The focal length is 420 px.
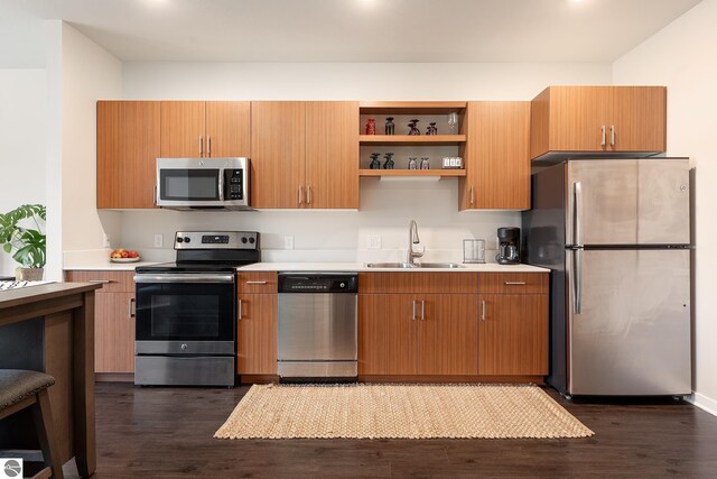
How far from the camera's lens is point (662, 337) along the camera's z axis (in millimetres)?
2783

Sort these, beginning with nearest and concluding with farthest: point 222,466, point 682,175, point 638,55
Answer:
point 222,466, point 682,175, point 638,55

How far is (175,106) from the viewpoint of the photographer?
3.41 m

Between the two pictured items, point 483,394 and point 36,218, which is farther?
point 36,218

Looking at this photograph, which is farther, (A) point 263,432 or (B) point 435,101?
(B) point 435,101

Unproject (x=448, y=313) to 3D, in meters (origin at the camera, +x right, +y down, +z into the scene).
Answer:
(0.66, 0.54, 3.10)

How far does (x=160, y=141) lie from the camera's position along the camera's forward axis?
342cm

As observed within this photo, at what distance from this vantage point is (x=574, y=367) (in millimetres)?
2809

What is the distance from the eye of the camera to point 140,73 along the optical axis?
3730 mm

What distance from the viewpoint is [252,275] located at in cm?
312

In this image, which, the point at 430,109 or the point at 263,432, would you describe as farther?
the point at 430,109

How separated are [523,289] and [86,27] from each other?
12.4 ft

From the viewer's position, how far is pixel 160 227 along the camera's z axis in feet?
12.3

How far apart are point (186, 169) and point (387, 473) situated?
2.59 metres

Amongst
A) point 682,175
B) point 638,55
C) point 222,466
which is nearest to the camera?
point 222,466

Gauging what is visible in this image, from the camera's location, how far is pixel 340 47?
3.41 metres

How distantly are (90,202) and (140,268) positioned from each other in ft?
2.58

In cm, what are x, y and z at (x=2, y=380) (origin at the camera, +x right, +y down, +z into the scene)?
(-125, 50, 148)

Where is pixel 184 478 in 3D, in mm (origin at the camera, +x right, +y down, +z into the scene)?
(-802, 1099, 1938)

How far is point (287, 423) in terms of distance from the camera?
2465 mm

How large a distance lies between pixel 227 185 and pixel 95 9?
1446mm

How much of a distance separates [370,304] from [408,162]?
1334mm

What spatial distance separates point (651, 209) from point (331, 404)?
2459mm
